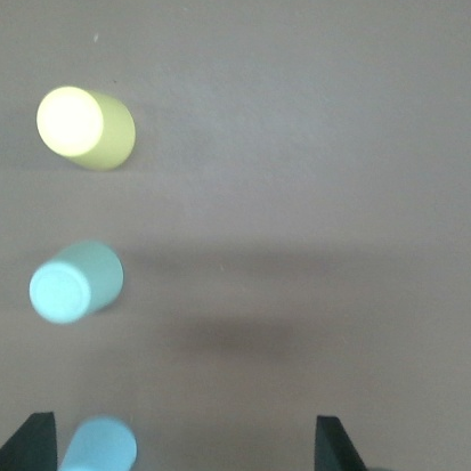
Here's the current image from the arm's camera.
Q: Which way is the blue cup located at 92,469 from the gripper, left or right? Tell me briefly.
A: The answer is left.
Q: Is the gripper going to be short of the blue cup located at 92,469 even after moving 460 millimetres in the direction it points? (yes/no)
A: No.
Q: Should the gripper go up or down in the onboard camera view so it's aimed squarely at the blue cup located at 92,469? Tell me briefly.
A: It's down.
